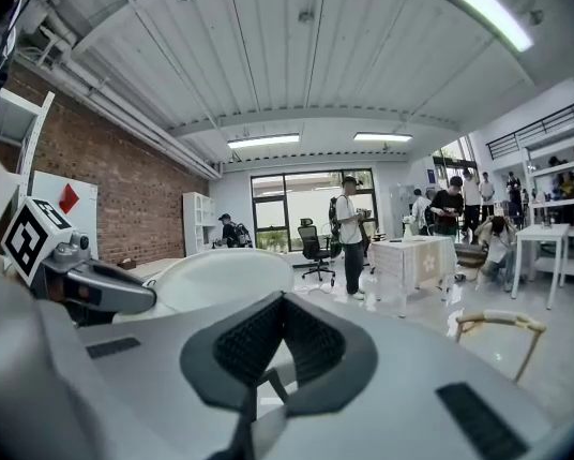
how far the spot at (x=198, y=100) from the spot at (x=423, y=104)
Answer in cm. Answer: 330.8
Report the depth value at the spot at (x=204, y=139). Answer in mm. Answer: 2516
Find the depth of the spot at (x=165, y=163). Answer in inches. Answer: 87.1
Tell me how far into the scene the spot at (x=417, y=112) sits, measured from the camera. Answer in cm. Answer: 185.3
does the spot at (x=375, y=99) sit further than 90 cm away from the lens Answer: Yes
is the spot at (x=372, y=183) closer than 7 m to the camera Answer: Yes
